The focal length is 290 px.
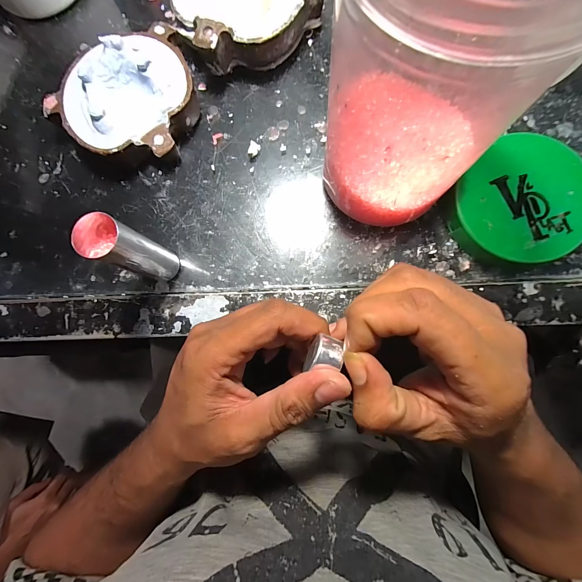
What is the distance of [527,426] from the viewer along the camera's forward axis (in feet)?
0.561

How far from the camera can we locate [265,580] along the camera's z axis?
154 millimetres

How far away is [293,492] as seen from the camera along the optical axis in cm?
21.7

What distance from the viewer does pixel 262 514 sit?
0.200 m

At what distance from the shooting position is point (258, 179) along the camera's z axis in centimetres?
23.1

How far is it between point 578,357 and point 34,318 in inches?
19.71

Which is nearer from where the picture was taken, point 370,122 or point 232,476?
point 370,122

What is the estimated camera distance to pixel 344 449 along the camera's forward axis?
25.5 cm

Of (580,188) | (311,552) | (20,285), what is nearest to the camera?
(311,552)

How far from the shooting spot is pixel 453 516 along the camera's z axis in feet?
0.718

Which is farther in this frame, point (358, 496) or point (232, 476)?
point (232, 476)

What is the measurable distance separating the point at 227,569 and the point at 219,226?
21.5 centimetres

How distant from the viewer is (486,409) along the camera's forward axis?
116 mm

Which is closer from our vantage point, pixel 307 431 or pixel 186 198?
pixel 186 198

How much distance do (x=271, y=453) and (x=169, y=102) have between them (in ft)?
0.955

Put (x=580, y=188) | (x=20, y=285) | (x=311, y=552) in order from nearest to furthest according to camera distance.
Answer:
1. (x=311, y=552)
2. (x=580, y=188)
3. (x=20, y=285)

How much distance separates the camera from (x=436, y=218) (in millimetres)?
221

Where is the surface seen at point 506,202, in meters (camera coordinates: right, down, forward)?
(0.152, -0.062, 0.203)

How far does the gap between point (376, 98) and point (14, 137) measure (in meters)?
0.293

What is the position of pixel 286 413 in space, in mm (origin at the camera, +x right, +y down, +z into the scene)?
(-2, 58, 137)

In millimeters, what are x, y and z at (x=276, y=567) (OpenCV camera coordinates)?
(-8, 155, 162)

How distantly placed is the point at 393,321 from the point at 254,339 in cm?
6.8

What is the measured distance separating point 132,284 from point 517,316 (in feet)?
0.951
